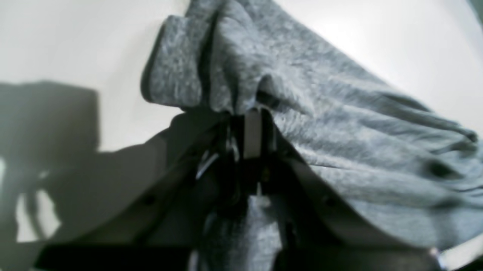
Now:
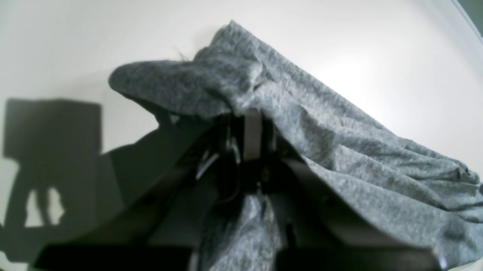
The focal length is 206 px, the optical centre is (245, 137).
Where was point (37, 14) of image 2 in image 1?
out of view
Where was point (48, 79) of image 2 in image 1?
out of view
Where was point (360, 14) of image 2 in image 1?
out of view
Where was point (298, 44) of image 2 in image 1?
out of view
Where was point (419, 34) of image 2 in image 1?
out of view
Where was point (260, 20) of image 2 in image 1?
out of view
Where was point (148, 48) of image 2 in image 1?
out of view
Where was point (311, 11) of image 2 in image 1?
out of view
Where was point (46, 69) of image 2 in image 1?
out of view
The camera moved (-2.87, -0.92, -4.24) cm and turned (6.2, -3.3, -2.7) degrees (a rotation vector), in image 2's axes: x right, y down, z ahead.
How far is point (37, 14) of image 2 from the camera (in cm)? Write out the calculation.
Same point in image 1: out of view, so can't triangulate
Estimated depth ≈ 13.9 cm
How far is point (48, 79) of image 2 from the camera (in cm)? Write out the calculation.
Same point in image 1: out of view, so can't triangulate
Estimated depth ≈ 13.5 cm
